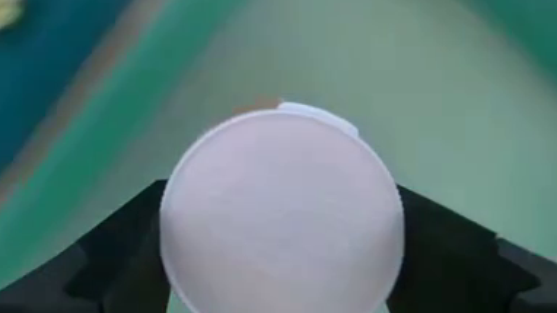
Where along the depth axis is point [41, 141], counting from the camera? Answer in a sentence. It's roughly 17.3 cm from the lens.
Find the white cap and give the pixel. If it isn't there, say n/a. [279, 242]
